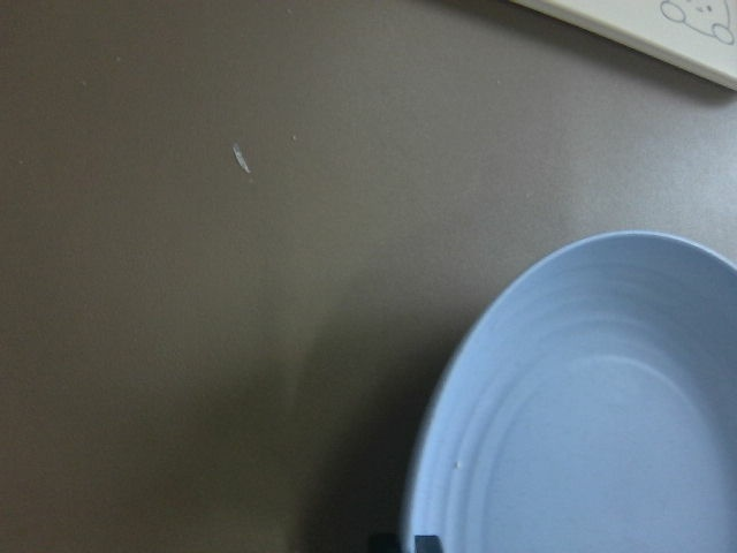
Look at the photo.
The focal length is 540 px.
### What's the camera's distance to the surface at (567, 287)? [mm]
194mm.

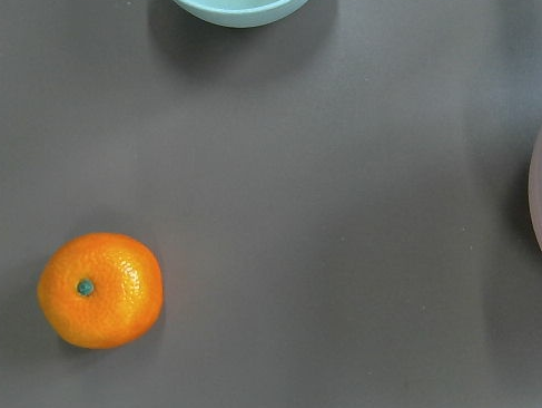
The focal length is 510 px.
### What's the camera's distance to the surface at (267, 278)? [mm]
340mm.

